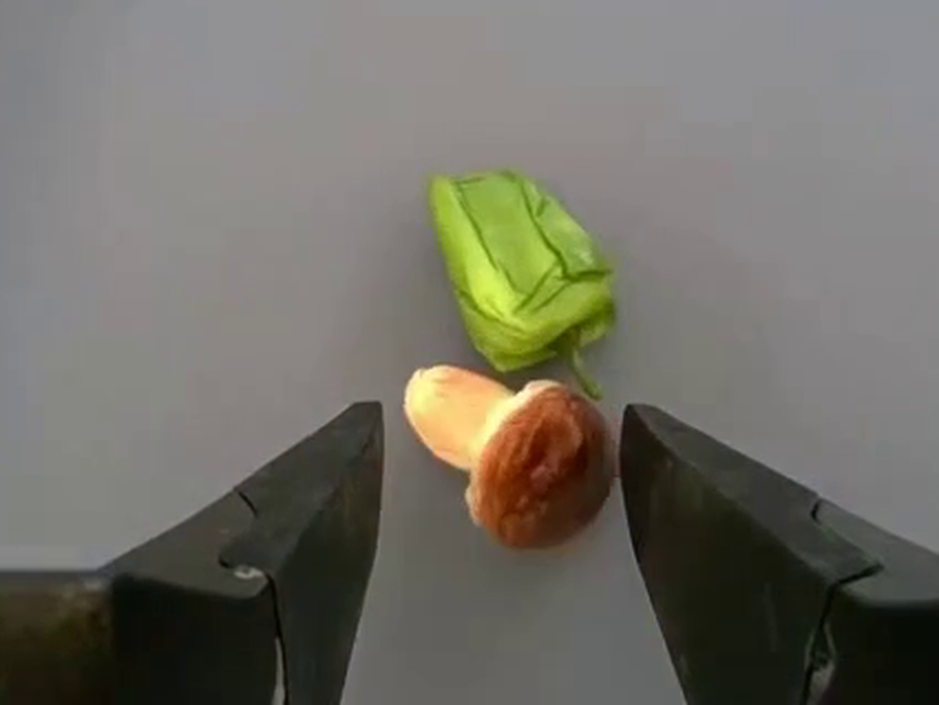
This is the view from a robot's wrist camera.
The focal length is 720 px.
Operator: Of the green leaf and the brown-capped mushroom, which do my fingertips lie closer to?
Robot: The brown-capped mushroom is the nearer one.
